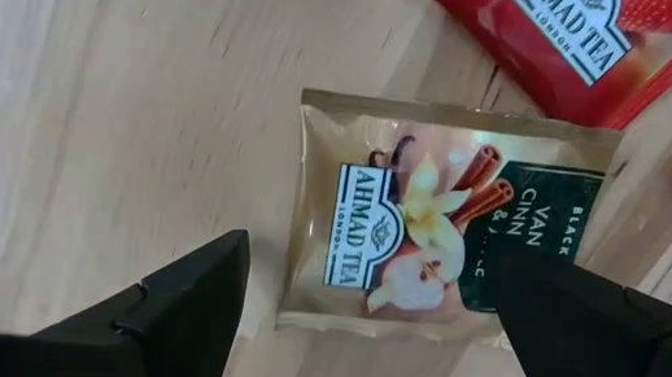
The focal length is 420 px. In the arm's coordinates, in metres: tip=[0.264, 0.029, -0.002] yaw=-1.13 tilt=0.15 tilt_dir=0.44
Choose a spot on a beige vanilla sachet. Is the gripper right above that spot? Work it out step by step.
Beige vanilla sachet: pixel (439, 222)
Spot straight below the gripper: (376, 253)
Gap right in the image: about 0.015 m
Gap up in the image: about 0.010 m
Image right, in the arm's axes = (cos(yaw), sin(yaw)) = (cos(-1.13), sin(-1.13)) = (0.427, -0.904)
Image up, in the arm's axes = (-sin(yaw), cos(yaw)) = (0.904, 0.427)
Move = gap right * image right + gap up * image up = 0.015 * (0.427, -0.904) + 0.010 * (0.904, 0.427) = (0.015, -0.009) m
Goal = tip + move = (0.264, 0.029) + (0.015, -0.009) = (0.279, 0.020) m
Length of the move = sqrt(0.015^2 + (-0.009)^2) = 0.017 m
Lined up (within 0.02 m)? 0.017 < 0.02, so yes
